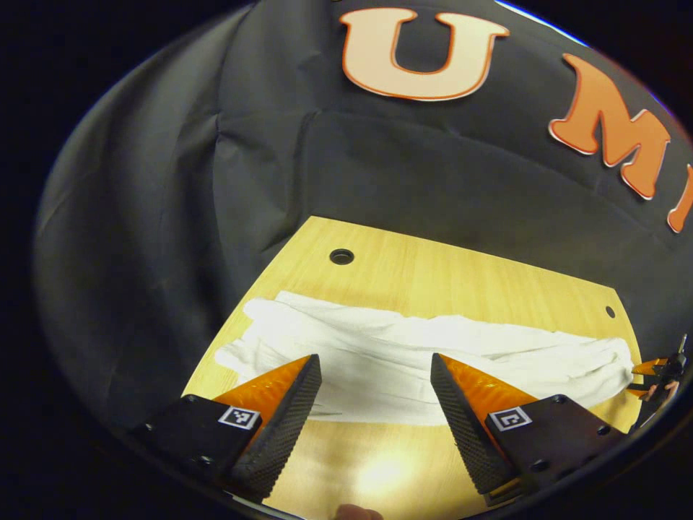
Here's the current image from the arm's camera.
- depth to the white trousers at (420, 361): 31.3cm
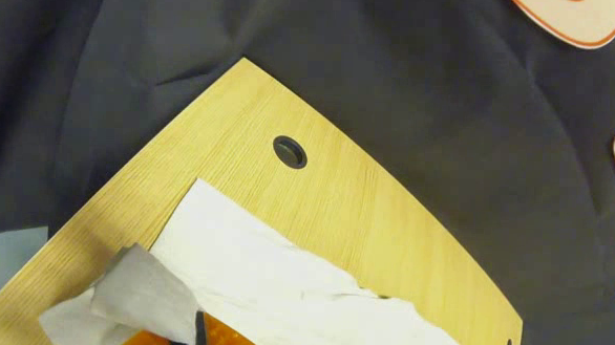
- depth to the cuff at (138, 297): 12.5cm
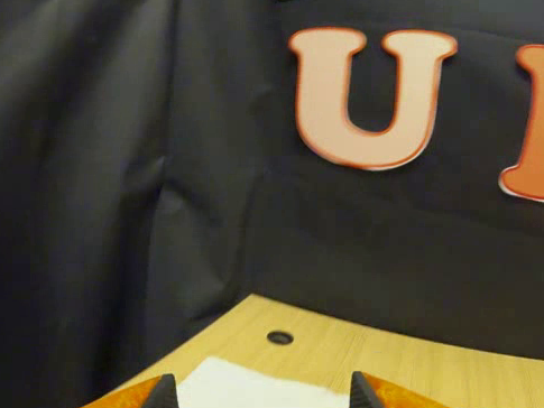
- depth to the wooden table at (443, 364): 63.3cm
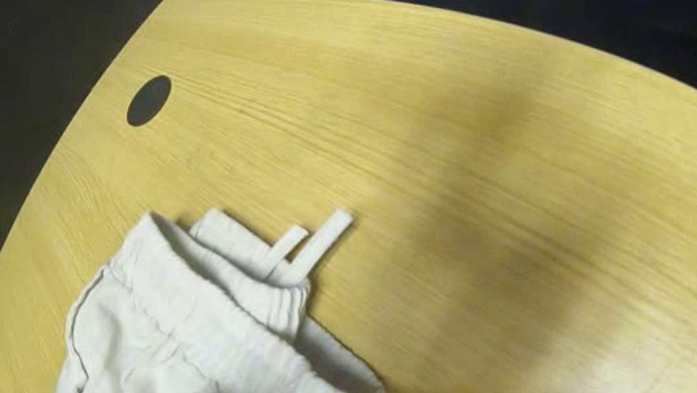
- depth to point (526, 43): 20.7cm
